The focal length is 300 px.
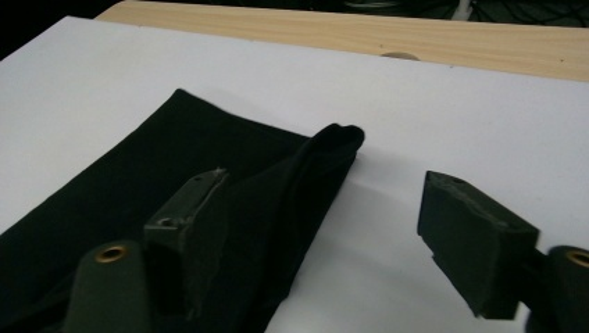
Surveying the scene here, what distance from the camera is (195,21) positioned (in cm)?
43.6

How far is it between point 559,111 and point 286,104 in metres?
0.181

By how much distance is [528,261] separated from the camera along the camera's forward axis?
0.068m

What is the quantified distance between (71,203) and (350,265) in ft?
0.714

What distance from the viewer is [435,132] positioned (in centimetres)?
19.7

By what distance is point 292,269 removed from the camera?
0.159 m

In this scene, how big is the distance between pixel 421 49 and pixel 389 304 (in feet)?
0.775

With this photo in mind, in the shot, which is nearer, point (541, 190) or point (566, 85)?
point (541, 190)

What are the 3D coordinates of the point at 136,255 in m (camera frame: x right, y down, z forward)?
(-0.033, 0.019, 0.063)

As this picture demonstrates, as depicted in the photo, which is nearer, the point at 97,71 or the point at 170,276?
the point at 170,276

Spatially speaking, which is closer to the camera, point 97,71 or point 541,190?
point 541,190

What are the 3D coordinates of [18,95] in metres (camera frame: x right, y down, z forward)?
(-0.347, -0.090, 0.378)

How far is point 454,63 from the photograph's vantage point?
0.859ft

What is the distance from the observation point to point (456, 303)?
0.138 meters

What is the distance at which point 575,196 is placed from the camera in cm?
15.2

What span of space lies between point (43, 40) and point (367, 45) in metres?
0.502

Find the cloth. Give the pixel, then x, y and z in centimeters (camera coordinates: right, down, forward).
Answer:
[139, 181], at (-11.8, 1.1, 23.0)

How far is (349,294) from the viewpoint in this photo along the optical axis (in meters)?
0.151
